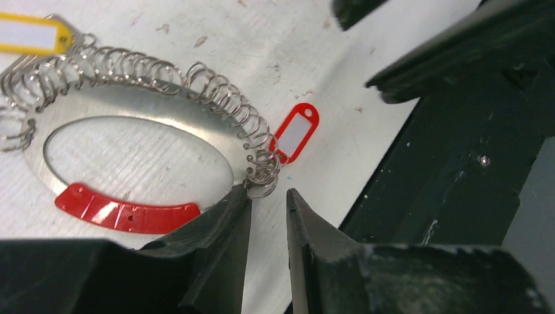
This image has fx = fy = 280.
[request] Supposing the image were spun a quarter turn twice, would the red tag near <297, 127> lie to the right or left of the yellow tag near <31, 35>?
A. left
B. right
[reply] A. left
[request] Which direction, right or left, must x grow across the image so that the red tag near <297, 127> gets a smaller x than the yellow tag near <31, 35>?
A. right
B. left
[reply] B. left
